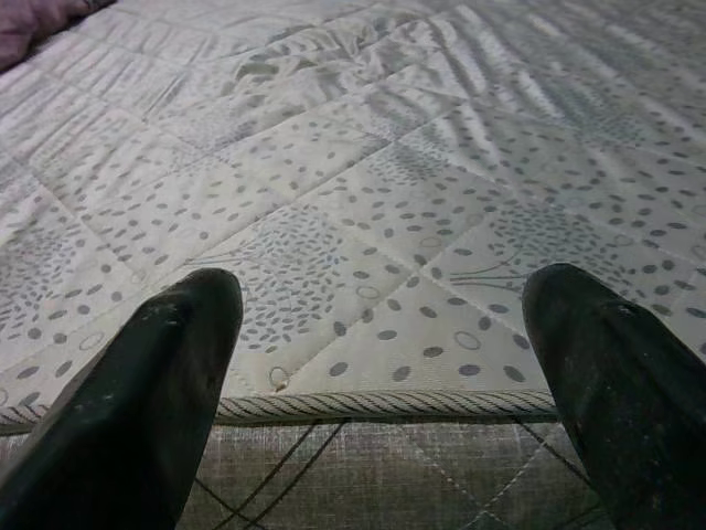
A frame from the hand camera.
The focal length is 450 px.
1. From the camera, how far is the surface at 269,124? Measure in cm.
37.5 cm
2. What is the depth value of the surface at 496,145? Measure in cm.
32.4 cm
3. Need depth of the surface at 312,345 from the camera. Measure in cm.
20.5 cm
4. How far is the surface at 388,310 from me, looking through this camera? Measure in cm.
21.7 cm
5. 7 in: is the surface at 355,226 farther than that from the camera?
yes
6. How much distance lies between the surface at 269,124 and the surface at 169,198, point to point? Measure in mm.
115 mm
